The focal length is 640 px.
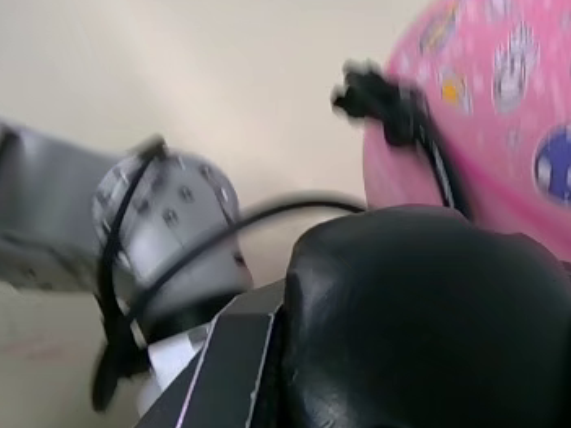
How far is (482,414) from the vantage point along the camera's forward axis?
0.206 feet

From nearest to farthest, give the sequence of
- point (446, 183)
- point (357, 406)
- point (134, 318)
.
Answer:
point (357, 406) → point (446, 183) → point (134, 318)

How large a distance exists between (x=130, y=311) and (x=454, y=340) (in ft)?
0.63

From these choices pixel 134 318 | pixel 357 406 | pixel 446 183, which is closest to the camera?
pixel 357 406

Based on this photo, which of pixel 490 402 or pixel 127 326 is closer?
pixel 490 402

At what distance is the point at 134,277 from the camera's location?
0.26 meters

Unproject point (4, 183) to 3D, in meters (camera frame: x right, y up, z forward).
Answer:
(-0.111, 0.012, 0.267)

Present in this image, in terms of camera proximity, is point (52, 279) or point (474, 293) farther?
point (52, 279)

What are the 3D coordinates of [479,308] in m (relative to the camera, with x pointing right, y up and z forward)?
(0.022, -0.011, 0.069)

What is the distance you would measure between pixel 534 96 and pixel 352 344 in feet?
0.56

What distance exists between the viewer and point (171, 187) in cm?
26.9

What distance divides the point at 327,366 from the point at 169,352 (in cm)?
17.2

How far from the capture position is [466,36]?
23.0 cm

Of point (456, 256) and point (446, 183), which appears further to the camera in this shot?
point (446, 183)

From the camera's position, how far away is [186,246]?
25.3 cm

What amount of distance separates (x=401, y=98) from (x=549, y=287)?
0.15 metres

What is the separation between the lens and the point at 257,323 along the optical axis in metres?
0.07

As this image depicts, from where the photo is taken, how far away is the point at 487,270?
7.3cm

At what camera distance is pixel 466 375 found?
2.54 inches

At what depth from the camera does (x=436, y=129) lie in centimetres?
21.5

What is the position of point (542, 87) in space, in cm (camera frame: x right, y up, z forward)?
(8.6, 4.3, 20.8)
